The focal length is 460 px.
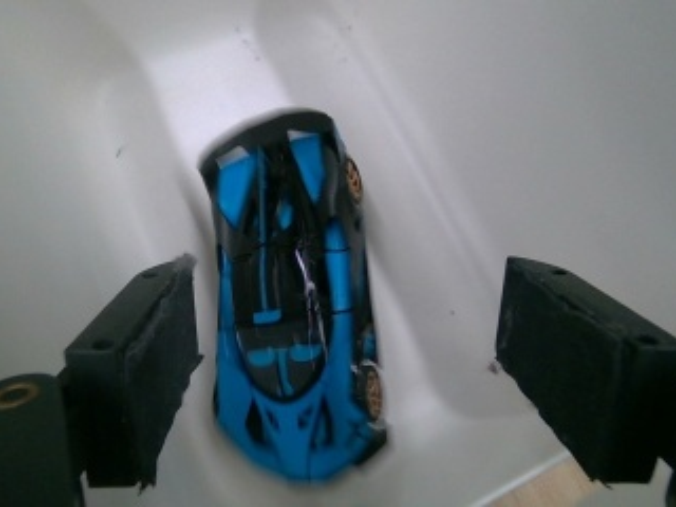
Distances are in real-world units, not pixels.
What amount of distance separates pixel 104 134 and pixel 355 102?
13.9 cm

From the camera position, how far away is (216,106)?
253 mm

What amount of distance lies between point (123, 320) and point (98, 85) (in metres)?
0.226

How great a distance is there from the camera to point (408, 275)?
24.4 cm

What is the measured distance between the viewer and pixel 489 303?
0.803ft

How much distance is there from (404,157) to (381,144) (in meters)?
0.015

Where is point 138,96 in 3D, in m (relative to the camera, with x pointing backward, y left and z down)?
(-0.248, 0.111, -0.088)

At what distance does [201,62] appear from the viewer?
25.9 centimetres

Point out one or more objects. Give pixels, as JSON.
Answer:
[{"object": "blue toy car", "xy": [296, 307]}]

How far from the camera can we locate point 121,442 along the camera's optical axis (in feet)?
0.209

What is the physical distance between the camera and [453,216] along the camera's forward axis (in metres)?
0.245

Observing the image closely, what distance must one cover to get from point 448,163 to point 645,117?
4.10 inches

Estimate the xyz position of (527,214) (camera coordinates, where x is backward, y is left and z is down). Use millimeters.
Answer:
(-206, -82, -17)

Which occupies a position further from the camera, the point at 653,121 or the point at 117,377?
the point at 653,121

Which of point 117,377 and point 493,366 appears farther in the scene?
point 493,366

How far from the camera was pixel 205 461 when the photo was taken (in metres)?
0.205

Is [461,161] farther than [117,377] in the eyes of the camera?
Yes

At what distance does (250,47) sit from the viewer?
0.267 m
